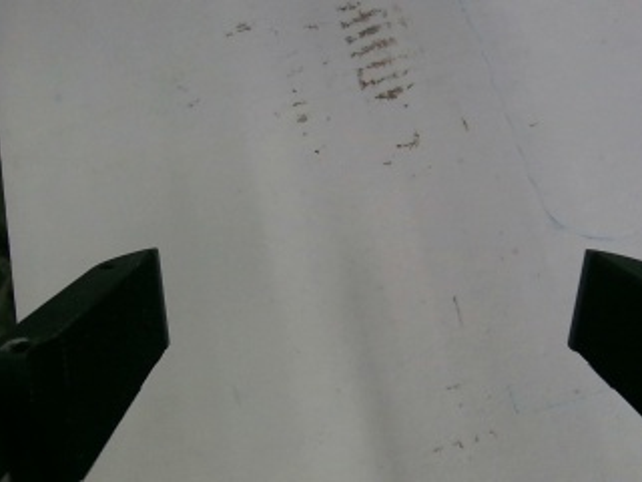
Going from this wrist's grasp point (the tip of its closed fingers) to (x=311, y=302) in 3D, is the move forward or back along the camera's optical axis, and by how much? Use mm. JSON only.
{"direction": "forward", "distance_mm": 126}

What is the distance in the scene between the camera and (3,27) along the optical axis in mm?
288

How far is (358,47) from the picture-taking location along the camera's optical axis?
269 mm

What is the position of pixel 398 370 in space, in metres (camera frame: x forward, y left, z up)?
(0.228, -0.041, -0.068)

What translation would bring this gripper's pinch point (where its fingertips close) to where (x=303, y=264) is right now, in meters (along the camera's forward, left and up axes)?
(0.131, 0.020, -0.006)

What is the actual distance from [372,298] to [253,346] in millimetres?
69

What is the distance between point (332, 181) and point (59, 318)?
19.6cm

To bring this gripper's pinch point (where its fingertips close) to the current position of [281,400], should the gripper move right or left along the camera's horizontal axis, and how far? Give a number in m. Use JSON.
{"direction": "left", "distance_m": 0.031}

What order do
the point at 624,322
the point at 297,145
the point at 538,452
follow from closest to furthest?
1. the point at 624,322
2. the point at 538,452
3. the point at 297,145

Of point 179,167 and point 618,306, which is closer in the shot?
point 618,306

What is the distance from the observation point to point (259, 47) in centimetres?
27.3

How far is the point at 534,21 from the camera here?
26.7 centimetres

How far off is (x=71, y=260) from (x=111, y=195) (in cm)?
4.3

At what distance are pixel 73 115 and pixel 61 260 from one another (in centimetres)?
9.1

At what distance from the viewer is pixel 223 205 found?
0.831 feet

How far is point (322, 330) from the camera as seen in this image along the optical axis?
0.771 ft

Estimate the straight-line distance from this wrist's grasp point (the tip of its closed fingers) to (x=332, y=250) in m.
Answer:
0.132

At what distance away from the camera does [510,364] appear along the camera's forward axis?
225 mm

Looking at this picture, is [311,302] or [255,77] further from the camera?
[255,77]

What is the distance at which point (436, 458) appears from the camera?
21.8 cm

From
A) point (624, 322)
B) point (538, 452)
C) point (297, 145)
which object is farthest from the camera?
point (297, 145)

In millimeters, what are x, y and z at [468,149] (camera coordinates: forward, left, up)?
(251, -85, 53)

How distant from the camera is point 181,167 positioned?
0.260m

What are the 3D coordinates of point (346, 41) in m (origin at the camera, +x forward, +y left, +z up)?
(0.271, -0.016, 0.124)

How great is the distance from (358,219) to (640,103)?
0.181m

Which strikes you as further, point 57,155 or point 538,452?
point 57,155

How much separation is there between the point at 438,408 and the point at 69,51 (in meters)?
0.310
